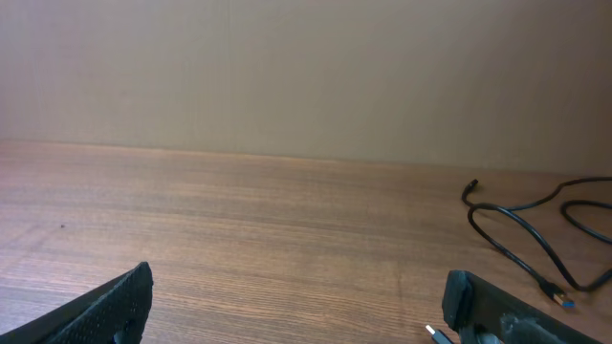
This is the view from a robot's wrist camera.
Prompt: Left of the end effector or right of it, where's the metal plug at (564, 301)?
a: left
b: right
Response: b

Prompt: Distance the end effector must still advance to draw level with the metal plug at (564, 301)?
a: 0.55 m
b: 0.30 m
c: 0.16 m
d: 0.08 m
Response: c

Prompt: Is the metal plug at (564, 301) higher or lower than the gripper's aim point in the wrist camera, and by what distance?
a: up by 0.18 m
b: down by 0.18 m
Response: b

